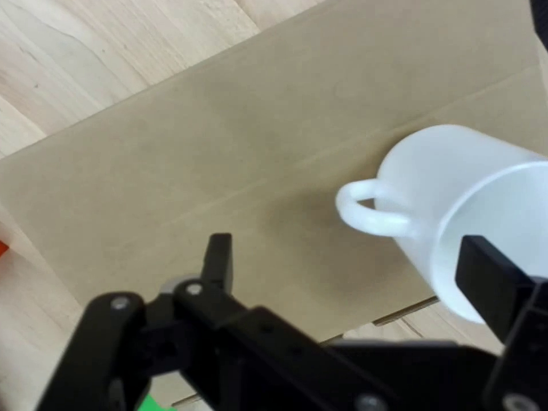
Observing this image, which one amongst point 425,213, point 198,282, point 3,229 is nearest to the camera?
point 198,282

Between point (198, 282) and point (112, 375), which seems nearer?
point (112, 375)

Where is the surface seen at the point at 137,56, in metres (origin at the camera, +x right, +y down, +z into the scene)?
(-0.098, -0.107, 0.300)

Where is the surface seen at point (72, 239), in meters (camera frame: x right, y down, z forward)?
(-0.124, 0.021, 0.256)

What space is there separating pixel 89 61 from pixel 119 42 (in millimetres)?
26

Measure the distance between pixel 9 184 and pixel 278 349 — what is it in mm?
223

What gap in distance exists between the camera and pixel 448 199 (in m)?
0.17

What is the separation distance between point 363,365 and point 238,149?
17.4 centimetres

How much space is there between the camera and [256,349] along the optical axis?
8.5 centimetres

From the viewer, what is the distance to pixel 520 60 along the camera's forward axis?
24.1 cm

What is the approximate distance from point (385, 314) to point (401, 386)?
0.23 meters

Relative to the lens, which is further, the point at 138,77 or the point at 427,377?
the point at 138,77

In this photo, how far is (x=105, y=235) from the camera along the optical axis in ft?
0.84

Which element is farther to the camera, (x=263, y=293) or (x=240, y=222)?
(x=263, y=293)

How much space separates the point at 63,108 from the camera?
30.8cm

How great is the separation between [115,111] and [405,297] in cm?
22.4

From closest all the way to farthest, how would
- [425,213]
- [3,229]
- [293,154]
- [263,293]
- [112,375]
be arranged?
[112,375] → [425,213] → [293,154] → [263,293] → [3,229]

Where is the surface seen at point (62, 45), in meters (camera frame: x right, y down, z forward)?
(-0.149, -0.113, 0.294)

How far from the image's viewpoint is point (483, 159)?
18.0 centimetres

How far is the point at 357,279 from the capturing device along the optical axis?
28.6 cm

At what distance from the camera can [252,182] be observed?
0.829 ft

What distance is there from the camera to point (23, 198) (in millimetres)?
245
